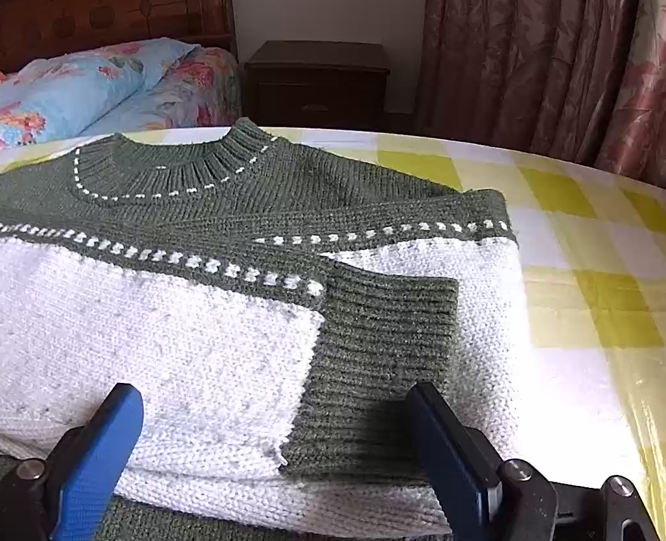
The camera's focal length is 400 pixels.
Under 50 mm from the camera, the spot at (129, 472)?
No
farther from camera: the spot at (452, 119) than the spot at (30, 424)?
Yes
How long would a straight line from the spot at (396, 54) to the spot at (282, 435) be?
Just about 1620 mm.
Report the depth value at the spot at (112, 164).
I'd estimate 243 mm.
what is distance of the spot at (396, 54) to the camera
I'd estimate 1421 mm.
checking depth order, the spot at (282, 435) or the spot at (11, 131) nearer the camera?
The spot at (282, 435) is closest.
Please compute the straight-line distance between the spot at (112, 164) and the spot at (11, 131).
approx 617 mm
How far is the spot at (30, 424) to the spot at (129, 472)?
Approximately 42 mm.
